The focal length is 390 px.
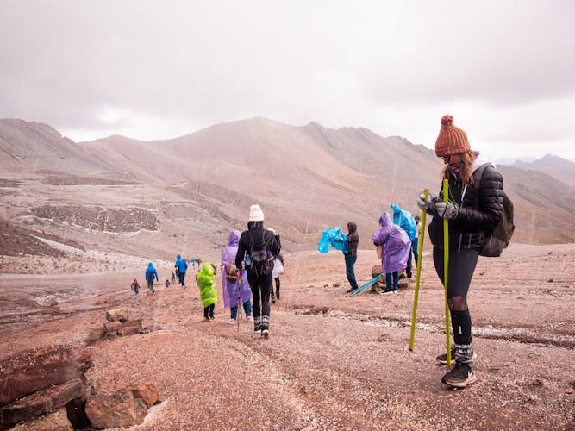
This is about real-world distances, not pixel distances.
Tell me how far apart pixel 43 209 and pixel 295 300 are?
141 ft

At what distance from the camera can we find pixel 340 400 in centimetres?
384

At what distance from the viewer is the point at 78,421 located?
386 centimetres

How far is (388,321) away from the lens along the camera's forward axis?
745 centimetres

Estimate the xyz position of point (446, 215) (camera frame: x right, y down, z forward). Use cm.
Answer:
(141, 0, 355)

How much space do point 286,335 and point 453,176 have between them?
13.0 ft

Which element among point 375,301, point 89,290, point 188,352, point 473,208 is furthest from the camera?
point 89,290

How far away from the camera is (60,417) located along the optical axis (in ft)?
11.7

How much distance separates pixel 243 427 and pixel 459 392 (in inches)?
77.8

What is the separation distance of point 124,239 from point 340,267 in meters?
29.1

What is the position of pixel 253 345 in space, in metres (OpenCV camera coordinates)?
(-0.53, 2.04, 6.17)

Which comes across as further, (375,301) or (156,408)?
(375,301)

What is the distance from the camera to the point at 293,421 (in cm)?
356

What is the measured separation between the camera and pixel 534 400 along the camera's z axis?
3420mm

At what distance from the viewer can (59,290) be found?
70.6 ft

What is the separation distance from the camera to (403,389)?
12.8ft

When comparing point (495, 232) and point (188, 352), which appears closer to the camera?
point (495, 232)

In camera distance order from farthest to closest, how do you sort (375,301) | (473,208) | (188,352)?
(375,301) → (188,352) → (473,208)

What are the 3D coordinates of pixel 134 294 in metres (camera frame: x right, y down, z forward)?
(-7.86, 4.07, 20.00)

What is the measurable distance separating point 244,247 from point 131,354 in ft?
8.31

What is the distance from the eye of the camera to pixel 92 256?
33.9 meters

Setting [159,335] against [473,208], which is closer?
[473,208]

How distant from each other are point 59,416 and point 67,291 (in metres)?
21.1
